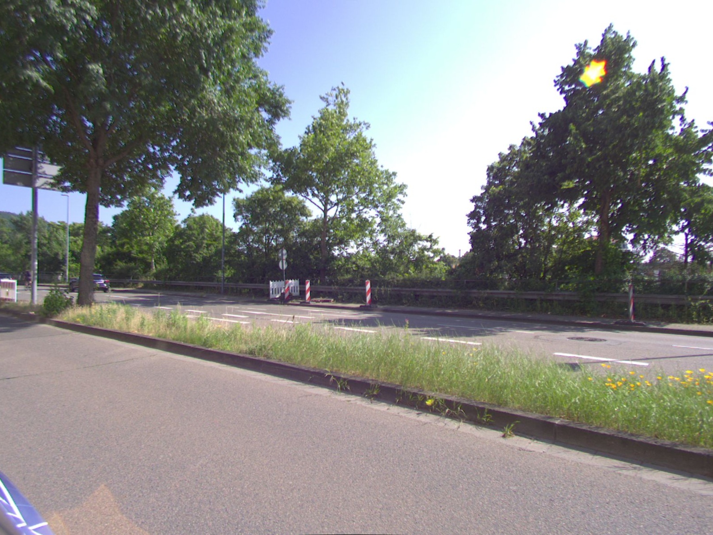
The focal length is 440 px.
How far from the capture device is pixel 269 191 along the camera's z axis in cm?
3202

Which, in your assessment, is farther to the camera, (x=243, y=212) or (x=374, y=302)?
(x=243, y=212)

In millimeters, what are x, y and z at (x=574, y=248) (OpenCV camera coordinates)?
(9680, -826, 19844)

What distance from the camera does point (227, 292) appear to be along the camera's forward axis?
1434 inches

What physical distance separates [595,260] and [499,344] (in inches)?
419

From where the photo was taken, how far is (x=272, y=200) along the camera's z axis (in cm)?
3167

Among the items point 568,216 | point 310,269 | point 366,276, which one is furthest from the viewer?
point 310,269

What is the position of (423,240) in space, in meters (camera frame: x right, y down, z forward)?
(3.60, -1.44, 24.09)

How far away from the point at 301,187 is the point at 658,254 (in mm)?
17690

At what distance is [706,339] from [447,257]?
14.8 m

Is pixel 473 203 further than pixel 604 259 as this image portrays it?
Yes

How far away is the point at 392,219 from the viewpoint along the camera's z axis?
97.6 feet

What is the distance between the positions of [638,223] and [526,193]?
453 cm

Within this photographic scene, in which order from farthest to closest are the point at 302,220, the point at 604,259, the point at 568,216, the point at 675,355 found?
the point at 302,220 → the point at 568,216 → the point at 604,259 → the point at 675,355

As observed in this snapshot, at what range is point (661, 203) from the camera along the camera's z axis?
14.8 m

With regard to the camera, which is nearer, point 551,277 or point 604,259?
point 604,259

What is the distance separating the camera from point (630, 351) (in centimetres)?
891

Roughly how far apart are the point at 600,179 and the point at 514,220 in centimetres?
904

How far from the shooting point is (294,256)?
2814cm

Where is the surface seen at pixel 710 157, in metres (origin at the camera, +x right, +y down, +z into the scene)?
(11.56, -3.49, 14.56)

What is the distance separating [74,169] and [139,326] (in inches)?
396

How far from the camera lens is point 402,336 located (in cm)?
1100

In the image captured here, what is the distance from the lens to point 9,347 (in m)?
9.10
